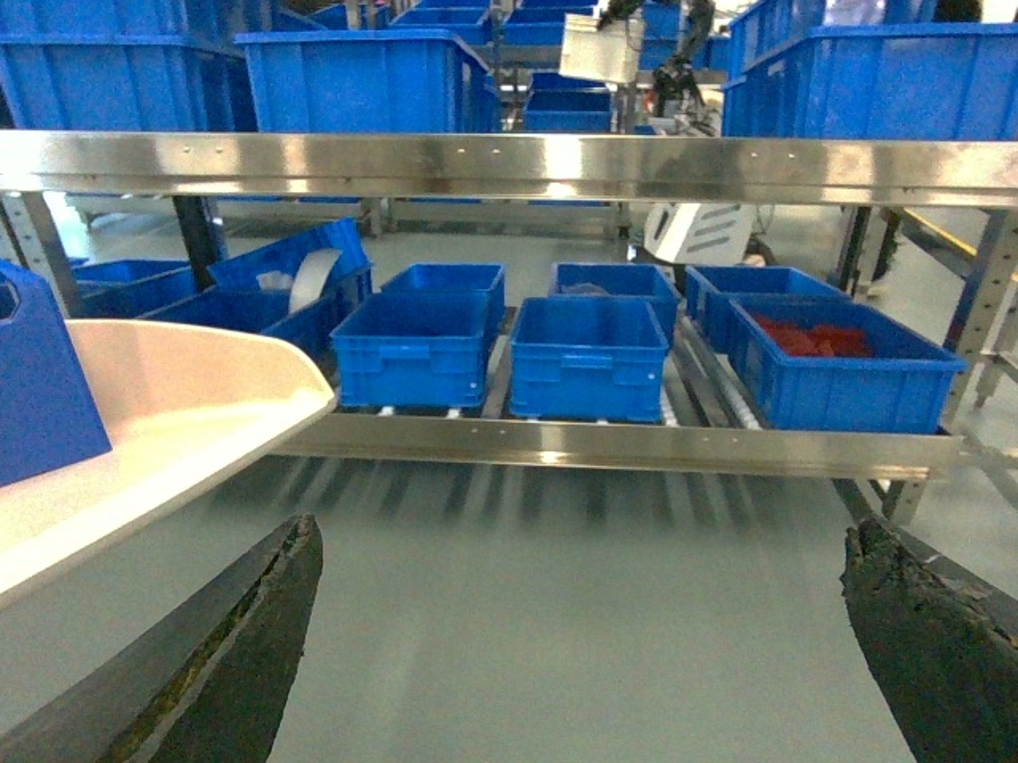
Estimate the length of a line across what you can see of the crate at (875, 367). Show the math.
True size ≈ 49.4 cm
Endpoints: (730, 361), (960, 371)
Size in pixels = sqrt((960 - 730)^2 + (371 - 361)^2) = 230 px
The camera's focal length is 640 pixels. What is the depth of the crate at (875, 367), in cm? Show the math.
Distance from the camera = focal length * true size / size in pixels = 640 * 49.4 / 230 = 137.5 cm
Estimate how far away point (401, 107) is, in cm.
104.4
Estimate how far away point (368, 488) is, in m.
1.679
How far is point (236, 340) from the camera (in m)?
0.295
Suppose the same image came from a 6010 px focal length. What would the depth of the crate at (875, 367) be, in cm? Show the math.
Distance from the camera = focal length * true size / size in pixels = 6010 * 49.4 / 230 = 1290.8 cm
